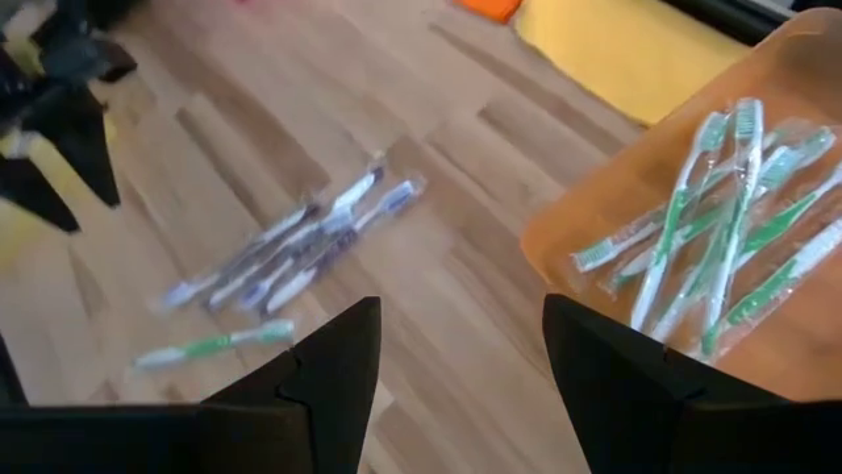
> How far to the side of the end effector does the green-and-white toothbrush at (x=750, y=310) lie?
Options: left by 21 centimetres | right by 21 centimetres
right by 21 centimetres
> Depth estimate for the green-and-white toothbrush at (x=750, y=310), please.
Options: 29 centimetres | 18 centimetres | 47 centimetres | 11 centimetres
29 centimetres
> Looking at this wrist-camera photo, should the end effector go up or down to be pointed right at the green-and-white toothbrush at (x=750, y=310)?
Options: down | up
down
